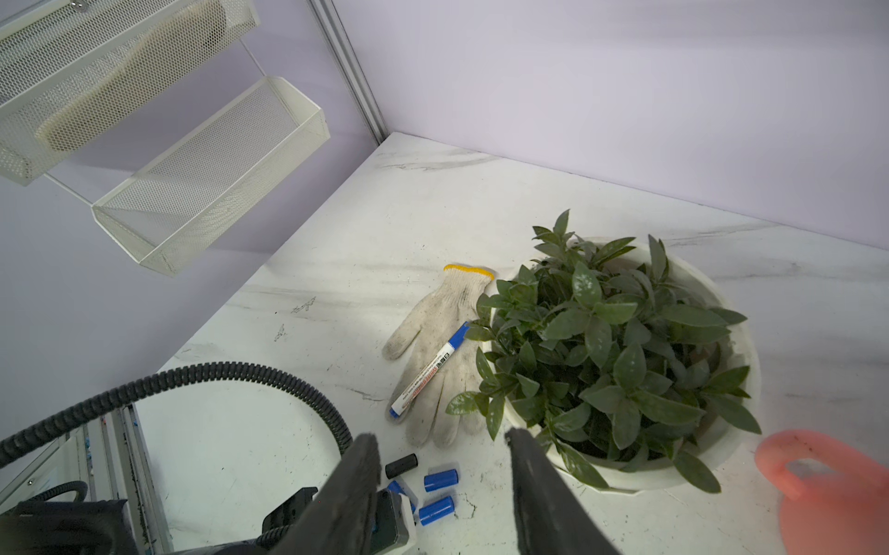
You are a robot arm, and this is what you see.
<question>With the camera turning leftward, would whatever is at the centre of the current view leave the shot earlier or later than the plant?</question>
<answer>Later</answer>
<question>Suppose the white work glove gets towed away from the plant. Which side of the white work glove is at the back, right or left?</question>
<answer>Right</answer>
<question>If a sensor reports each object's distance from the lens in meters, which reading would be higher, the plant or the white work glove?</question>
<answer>The white work glove</answer>
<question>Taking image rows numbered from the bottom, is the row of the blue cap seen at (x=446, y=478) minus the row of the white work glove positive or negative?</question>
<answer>Negative</answer>
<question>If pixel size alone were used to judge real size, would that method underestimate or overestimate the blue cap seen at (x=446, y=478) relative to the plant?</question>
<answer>Underestimate</answer>
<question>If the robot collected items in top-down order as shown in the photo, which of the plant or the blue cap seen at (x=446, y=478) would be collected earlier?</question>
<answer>The plant</answer>
